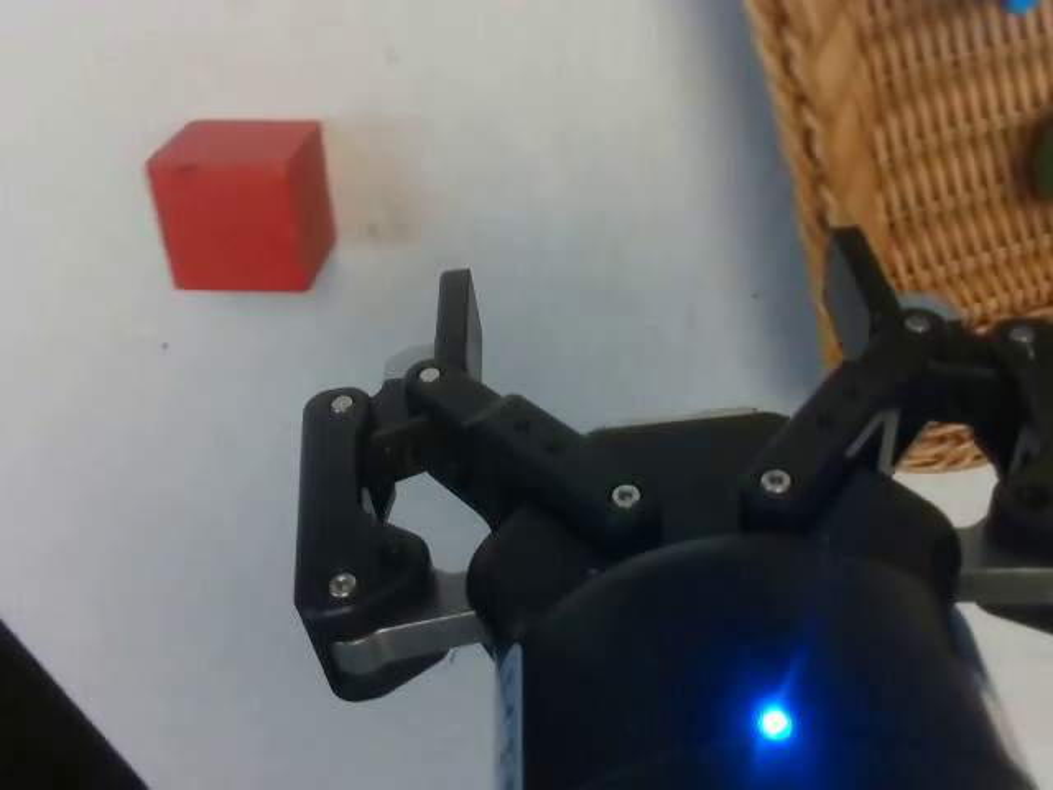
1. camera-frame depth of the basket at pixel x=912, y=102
34.9 centimeters.
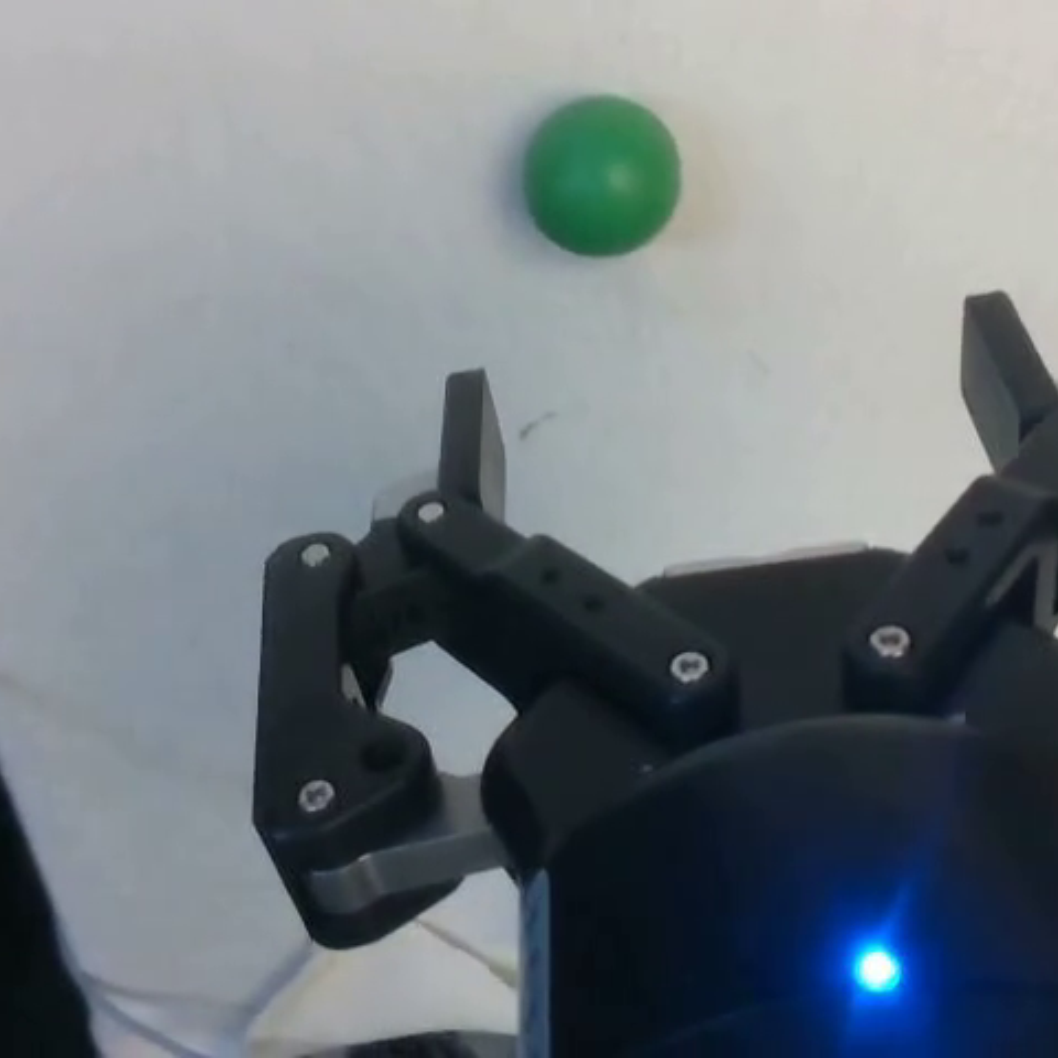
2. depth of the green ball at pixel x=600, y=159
35.6 centimeters.
